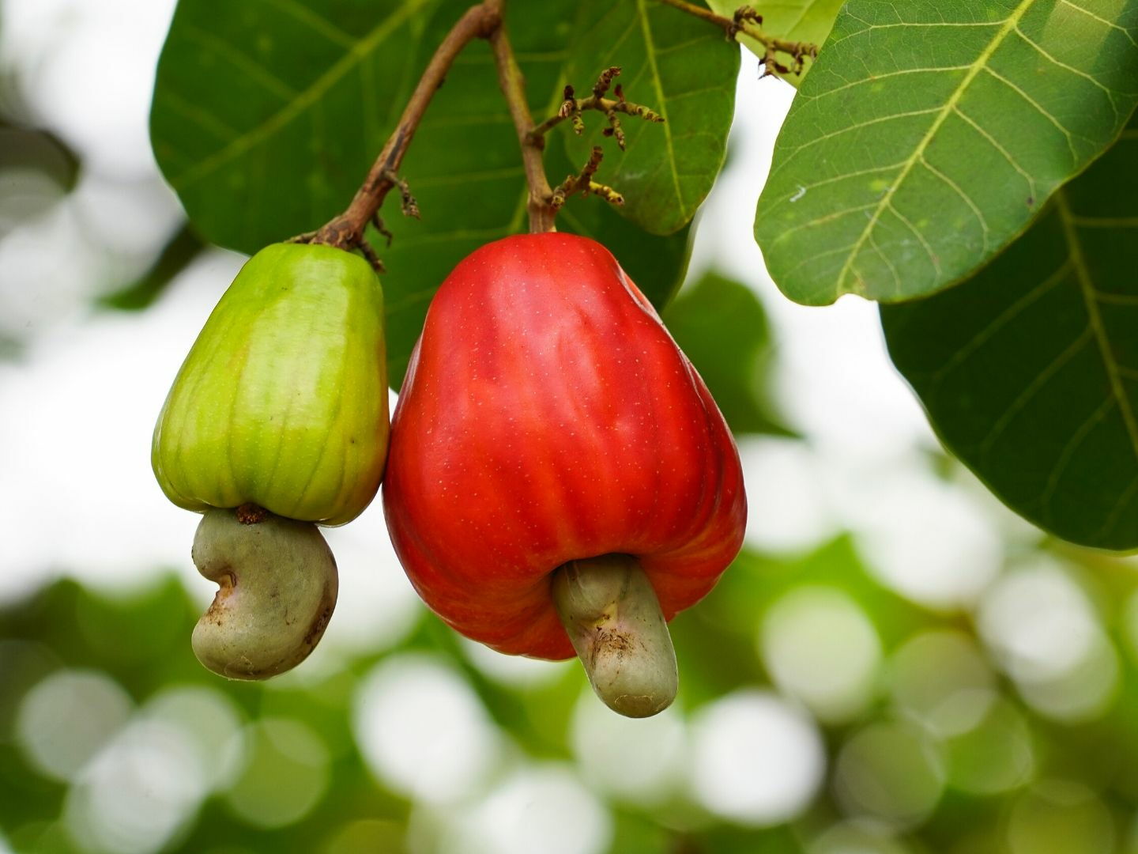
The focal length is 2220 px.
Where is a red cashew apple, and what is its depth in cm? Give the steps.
Location: (562, 466)
Edges: (503, 242), (626, 712)
Span in pixels = sqrt((626 - 503)^2 + (712 - 242)^2) = 486 px
True span: about 8.9 cm
Distance = focal length * true span / span in pixels = 2220 * 8.9 / 486 = 40.7 cm
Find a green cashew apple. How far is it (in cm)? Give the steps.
Location: (278, 447)
Edges: (242, 678), (305, 247)
Span in pixels = sqrt((305 - 242)^2 + (678 - 247)^2) = 436 px
True span: about 7.8 cm
Distance = focal length * true span / span in pixels = 2220 * 7.8 / 436 = 39.7 cm
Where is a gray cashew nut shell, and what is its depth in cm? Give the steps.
Location: (261, 593)
Edges: (252, 678), (270, 514)
Span in pixels = sqrt((270 - 252)^2 + (678 - 514)^2) = 165 px
True span: about 3.0 cm
Distance = focal length * true span / span in pixels = 2220 * 3.0 / 165 = 40.4 cm
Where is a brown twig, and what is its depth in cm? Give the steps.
Location: (600, 105)
Edges: (533, 128), (662, 116)
Span in pixels = sqrt((662 - 533)^2 + (128 - 116)^2) = 130 px
True span: about 2.6 cm
Distance = focal length * true span / span in pixels = 2220 * 2.6 / 130 = 44.4 cm
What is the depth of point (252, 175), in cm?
54.6
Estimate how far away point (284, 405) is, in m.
0.396
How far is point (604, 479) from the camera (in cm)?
39.8
